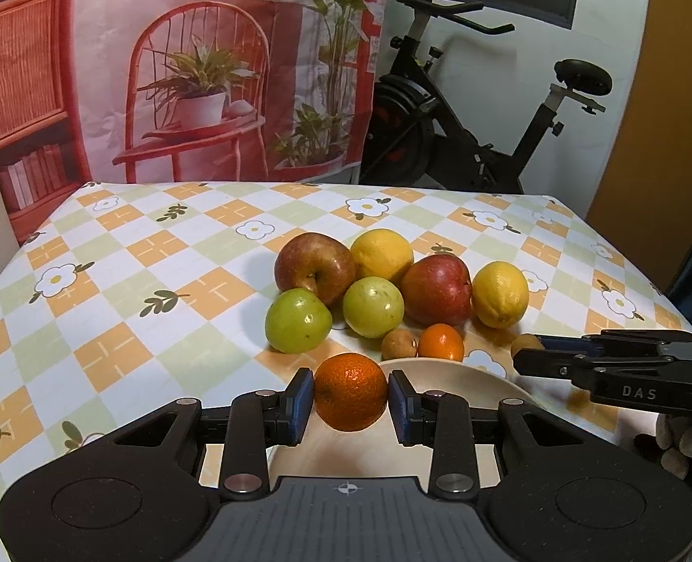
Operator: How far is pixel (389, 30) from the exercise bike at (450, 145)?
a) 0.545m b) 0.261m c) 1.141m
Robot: a
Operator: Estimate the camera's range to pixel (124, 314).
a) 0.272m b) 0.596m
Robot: a
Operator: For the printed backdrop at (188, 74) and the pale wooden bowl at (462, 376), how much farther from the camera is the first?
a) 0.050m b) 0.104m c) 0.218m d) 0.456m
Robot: d
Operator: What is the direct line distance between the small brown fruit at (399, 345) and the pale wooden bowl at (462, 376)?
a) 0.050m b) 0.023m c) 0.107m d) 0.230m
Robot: a
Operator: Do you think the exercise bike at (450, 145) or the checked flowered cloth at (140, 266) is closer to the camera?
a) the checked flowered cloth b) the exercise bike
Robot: a
